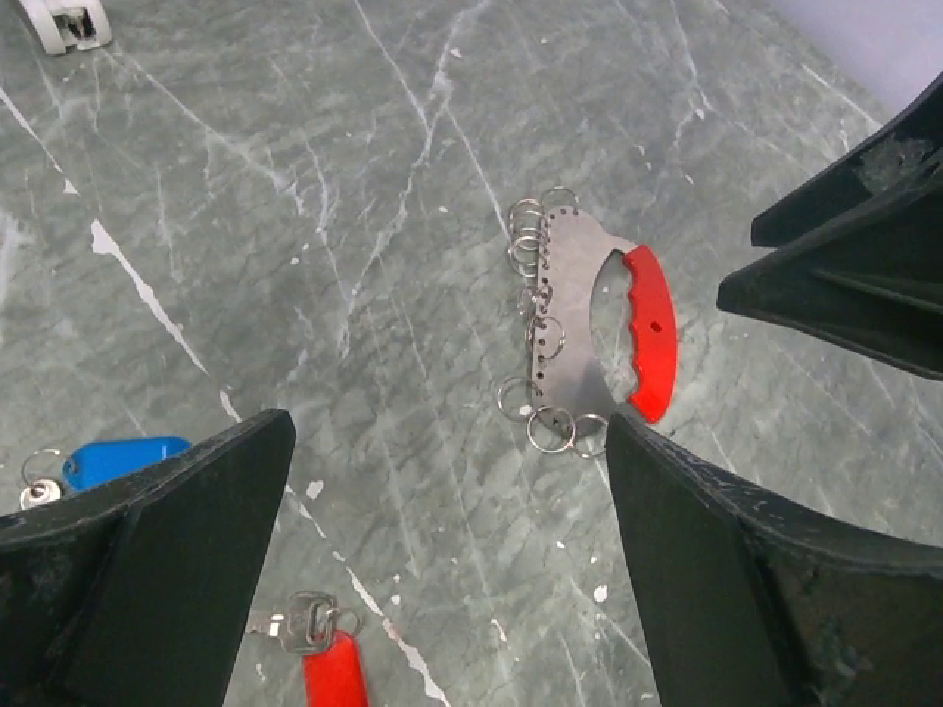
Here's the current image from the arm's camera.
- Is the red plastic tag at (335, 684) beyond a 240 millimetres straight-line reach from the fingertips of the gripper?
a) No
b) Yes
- a) No
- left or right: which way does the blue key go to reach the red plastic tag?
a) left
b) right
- b) right
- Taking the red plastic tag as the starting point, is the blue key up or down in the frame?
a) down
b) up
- b) up
